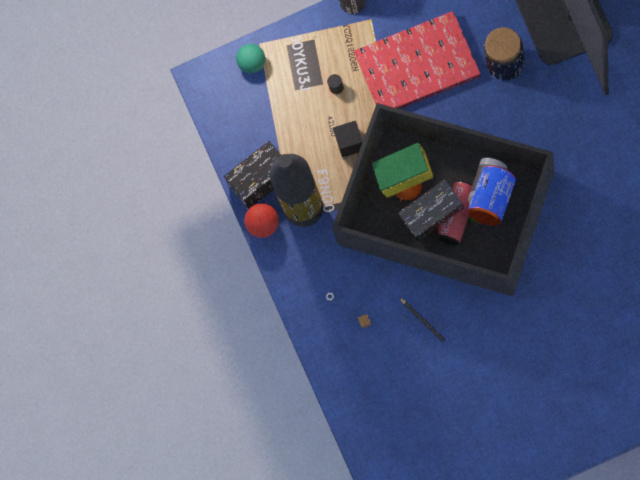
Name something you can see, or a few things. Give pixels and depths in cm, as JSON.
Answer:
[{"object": "book", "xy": [417, 62], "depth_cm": 523.0}, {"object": "ball", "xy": [250, 58], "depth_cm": 523.4}]

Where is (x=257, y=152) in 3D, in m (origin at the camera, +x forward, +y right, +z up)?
(5.160, -0.137, 0.192)

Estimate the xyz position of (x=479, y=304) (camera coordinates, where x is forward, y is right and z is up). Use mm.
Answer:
(5063, 344, -139)

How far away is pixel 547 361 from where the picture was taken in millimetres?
5006

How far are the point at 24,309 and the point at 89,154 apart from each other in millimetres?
430

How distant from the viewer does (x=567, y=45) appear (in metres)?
5.209

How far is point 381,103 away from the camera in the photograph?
5.210 metres

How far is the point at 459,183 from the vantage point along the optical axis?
16.719 ft

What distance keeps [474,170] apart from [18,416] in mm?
1361

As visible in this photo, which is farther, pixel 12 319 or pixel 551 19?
pixel 12 319

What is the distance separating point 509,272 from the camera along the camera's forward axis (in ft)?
16.244

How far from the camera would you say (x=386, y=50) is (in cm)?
524.8

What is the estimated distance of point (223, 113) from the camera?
527.2 centimetres

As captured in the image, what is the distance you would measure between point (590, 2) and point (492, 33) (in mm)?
416

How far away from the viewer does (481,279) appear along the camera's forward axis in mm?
5013

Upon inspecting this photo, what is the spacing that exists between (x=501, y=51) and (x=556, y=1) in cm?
22.6

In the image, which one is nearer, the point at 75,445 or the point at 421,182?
the point at 421,182

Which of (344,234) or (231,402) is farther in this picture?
(231,402)
